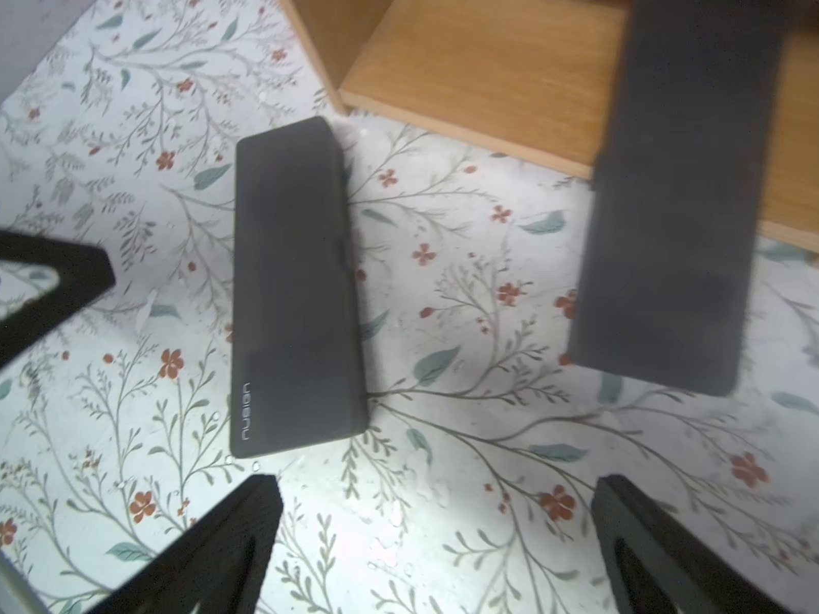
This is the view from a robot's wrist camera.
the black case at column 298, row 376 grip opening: 76 mm
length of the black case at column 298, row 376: 203 mm
